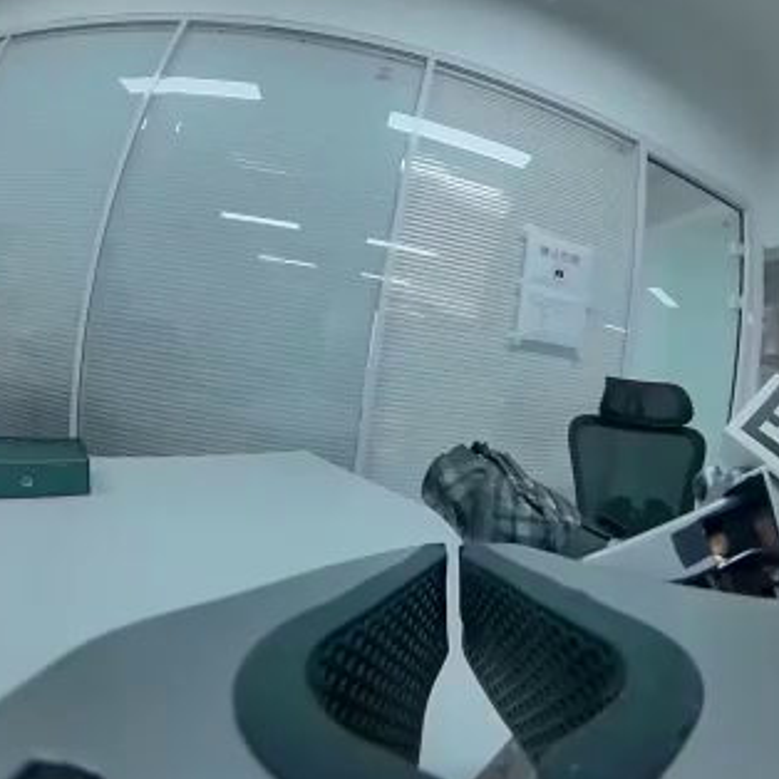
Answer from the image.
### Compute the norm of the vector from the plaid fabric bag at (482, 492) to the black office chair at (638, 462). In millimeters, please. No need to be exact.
Approx. 1122 millimetres.

